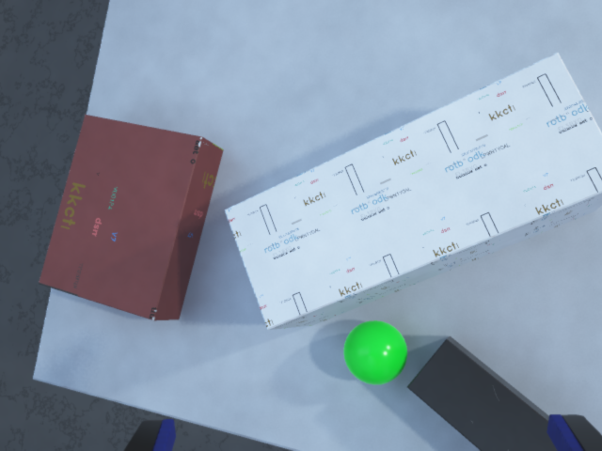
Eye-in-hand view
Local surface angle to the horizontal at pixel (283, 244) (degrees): 0
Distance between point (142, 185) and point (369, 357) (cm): 19.8
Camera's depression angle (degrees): 72
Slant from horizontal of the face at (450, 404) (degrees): 0
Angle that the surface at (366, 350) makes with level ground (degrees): 9
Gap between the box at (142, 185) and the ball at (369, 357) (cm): 12.9
